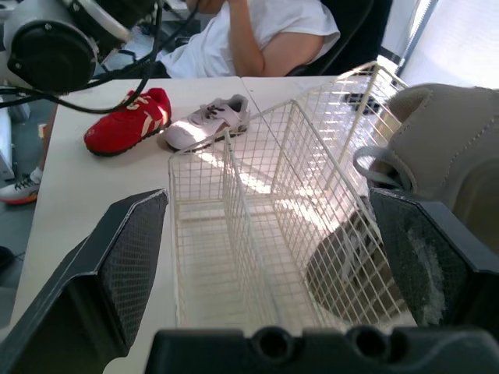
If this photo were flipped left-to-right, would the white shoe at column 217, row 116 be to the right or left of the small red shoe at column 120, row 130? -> left
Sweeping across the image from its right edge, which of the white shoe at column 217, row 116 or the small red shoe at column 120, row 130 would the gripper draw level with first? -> the white shoe
